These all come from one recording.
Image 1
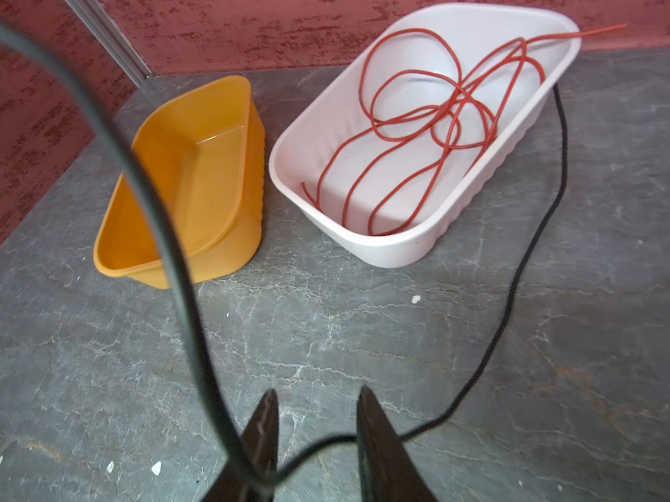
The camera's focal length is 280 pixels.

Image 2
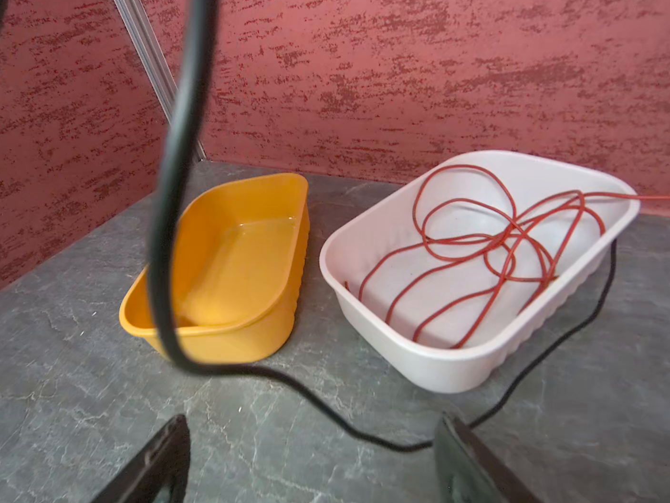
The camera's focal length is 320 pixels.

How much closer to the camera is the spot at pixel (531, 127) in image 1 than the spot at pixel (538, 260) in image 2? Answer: 1.9 inches
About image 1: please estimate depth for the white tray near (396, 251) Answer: About 7.8 inches
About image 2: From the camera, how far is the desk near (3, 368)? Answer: About 13.5 inches
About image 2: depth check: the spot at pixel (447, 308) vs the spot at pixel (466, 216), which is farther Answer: The spot at pixel (466, 216)
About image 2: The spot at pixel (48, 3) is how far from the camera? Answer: About 19.5 inches
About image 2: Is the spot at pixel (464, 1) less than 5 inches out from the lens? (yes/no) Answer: No
